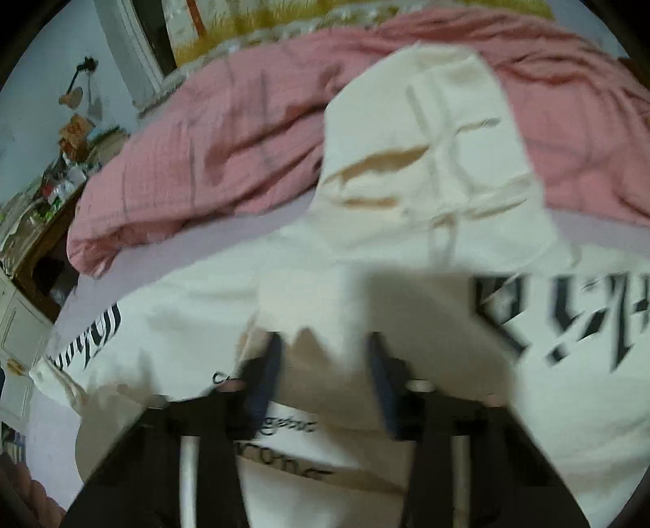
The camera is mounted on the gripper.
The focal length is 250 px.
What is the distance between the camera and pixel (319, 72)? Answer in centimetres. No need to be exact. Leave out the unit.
27

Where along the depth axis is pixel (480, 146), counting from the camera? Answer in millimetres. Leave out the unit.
185

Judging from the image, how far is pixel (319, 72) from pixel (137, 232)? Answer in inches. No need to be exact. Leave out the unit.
16

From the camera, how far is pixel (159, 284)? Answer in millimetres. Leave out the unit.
261

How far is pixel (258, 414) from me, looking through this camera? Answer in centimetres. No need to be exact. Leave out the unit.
7

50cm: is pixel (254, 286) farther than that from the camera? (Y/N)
N

